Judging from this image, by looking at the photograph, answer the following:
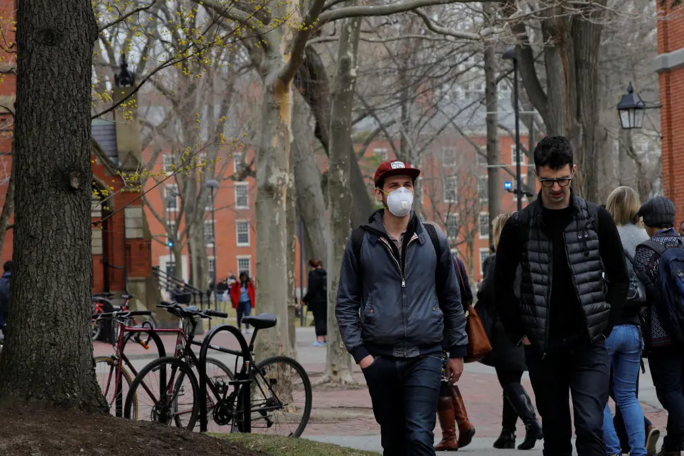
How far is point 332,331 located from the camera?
17.8 metres

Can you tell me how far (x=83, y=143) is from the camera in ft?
28.7

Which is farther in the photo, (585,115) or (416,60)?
(416,60)

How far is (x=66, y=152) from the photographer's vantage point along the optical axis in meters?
8.61

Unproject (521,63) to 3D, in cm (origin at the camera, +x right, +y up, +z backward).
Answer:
(391, 358, -2819)

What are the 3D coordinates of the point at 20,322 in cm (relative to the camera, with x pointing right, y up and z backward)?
(-212, -62, -854)

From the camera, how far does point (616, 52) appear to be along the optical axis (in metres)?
40.3

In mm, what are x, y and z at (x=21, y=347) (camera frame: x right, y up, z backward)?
(-2097, -781, -8488)

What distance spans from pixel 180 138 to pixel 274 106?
29798mm

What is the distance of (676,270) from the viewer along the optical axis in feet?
29.5

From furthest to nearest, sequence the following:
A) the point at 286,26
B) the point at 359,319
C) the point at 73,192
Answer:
the point at 286,26 → the point at 73,192 → the point at 359,319

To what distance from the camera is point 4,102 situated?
29802mm

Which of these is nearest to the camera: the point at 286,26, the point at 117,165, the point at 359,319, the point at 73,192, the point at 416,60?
the point at 359,319

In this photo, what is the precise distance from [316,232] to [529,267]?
20667 mm

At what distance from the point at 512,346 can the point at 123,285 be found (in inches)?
1130

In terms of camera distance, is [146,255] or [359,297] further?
[146,255]

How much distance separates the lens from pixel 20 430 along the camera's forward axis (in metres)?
7.89

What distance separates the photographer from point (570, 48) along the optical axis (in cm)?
2103

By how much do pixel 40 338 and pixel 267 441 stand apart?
226cm

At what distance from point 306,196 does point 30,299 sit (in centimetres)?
1759

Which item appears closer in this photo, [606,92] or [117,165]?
[117,165]

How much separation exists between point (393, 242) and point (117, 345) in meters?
5.25

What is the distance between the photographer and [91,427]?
8.21m
